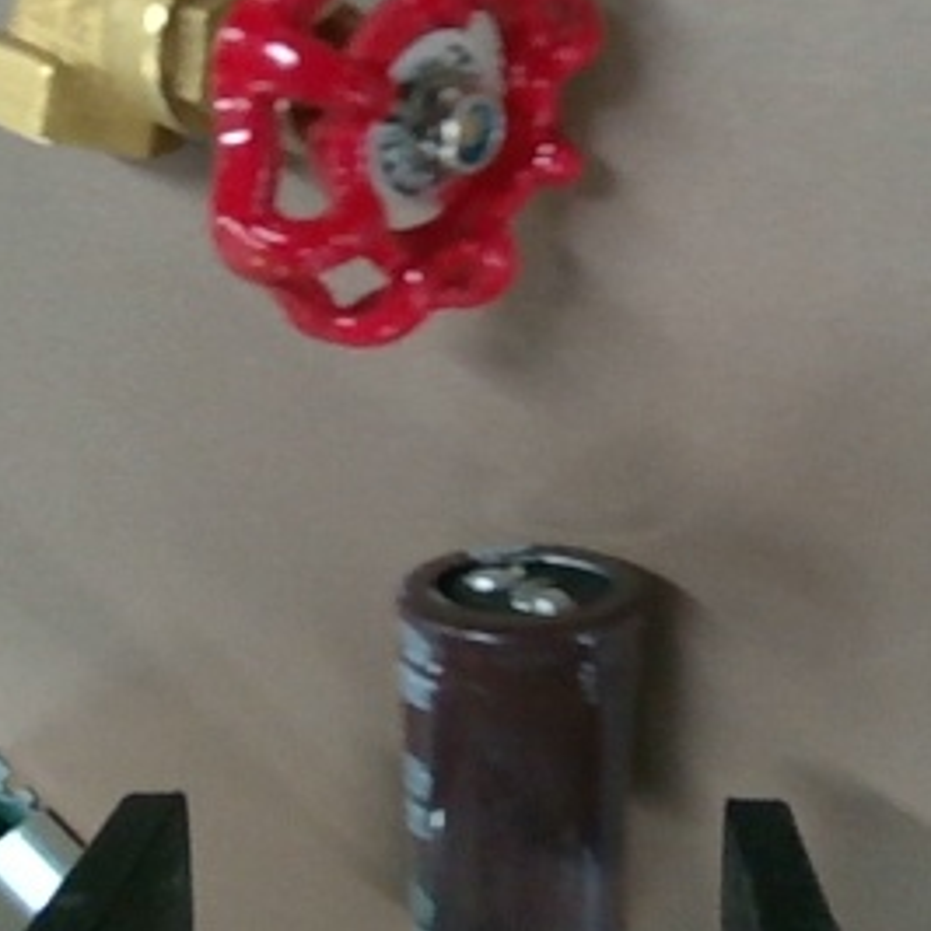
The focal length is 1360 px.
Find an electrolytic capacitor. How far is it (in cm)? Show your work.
Location: (519, 806)
Edges: (407, 820), (624, 820)
Size in pixels = 624 − 407 = 217 px
True size ≈ 2.6 cm
Distance = focal length × true size ÷ size in pixels = 1360 × 2.6 ÷ 217 = 16.3 cm
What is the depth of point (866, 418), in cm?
16.1
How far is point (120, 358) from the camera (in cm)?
19.3
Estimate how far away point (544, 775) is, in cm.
15.4
